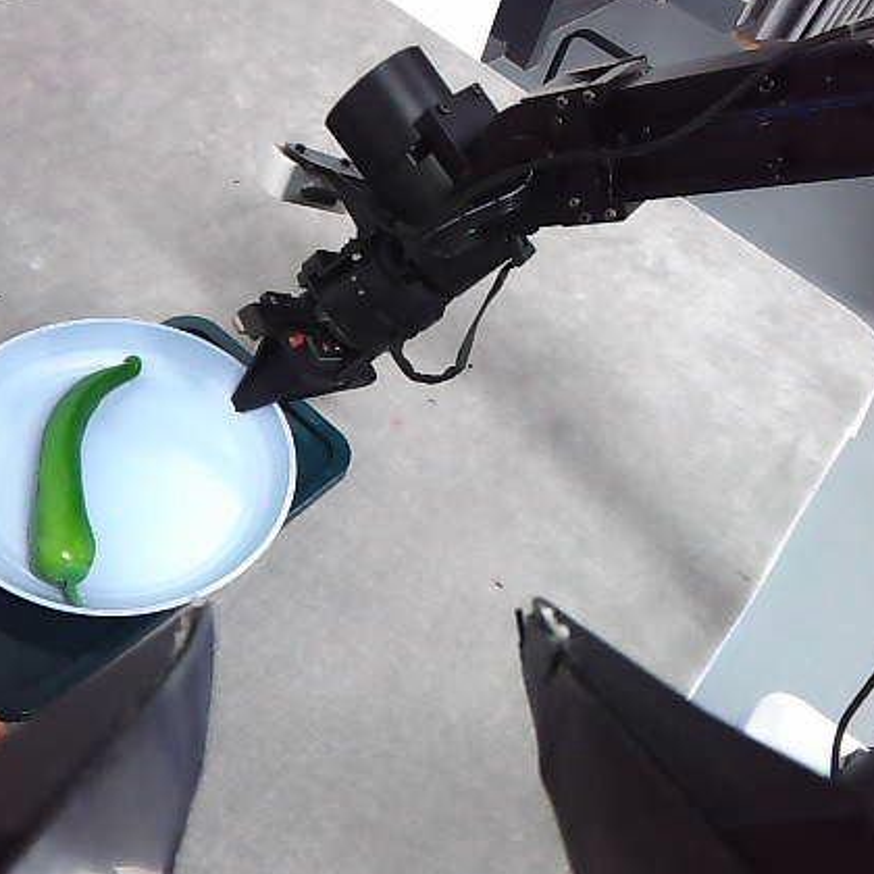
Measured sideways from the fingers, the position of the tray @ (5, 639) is 18.7 cm left.
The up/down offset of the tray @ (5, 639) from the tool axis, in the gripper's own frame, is 19.1 cm down.
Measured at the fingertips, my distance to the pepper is 43.8 cm.
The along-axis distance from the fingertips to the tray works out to 31.0 cm.
